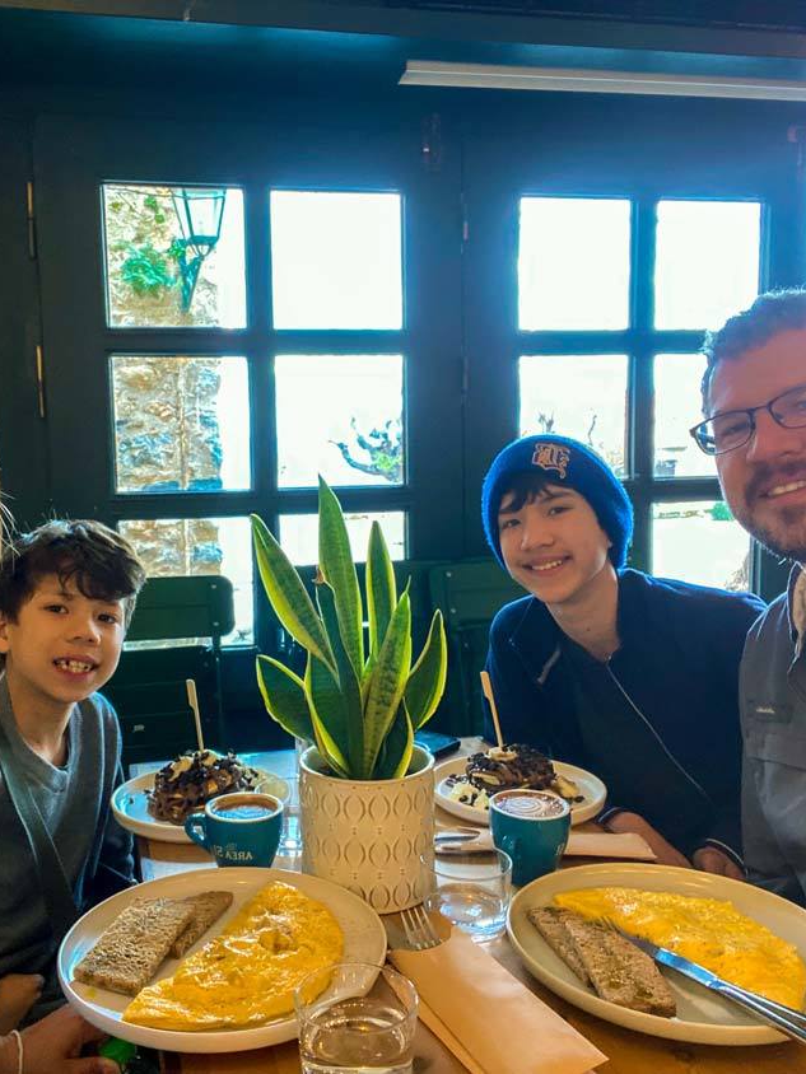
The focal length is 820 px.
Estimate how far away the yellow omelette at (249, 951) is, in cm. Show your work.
Edges: (165, 1030), (319, 900)
Physical size ≈ 23.7 cm
Size in the image = √((319 - 165)² + (1030 - 900)²) = 202 px
Depth = focal length × physical size / size in the image = 820 × 23.7 / 202 = 96.2 cm
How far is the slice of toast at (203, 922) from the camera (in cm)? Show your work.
Edges: (230, 892), (170, 955)
Physical size ≈ 11.6 cm
Size in the image = √((230 - 170)² + (955 - 892)²) = 87 px
Depth = focal length × physical size / size in the image = 820 × 11.6 / 87 = 109.3 cm
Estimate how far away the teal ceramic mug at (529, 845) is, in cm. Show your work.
Edges: (520, 790), (520, 888)
Physical size ≈ 14.4 cm
Size in the image = 888 - 790 = 98 px
Depth = focal length × physical size / size in the image = 820 × 14.4 / 98 = 120.5 cm
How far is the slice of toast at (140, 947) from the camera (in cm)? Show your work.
Edges: (171, 898), (100, 988)
Physical size ≈ 14.0 cm
Size in the image = √((171 - 100)² + (988 - 898)²) = 115 px
Depth = focal length × physical size / size in the image = 820 × 14.0 / 115 = 99.8 cm
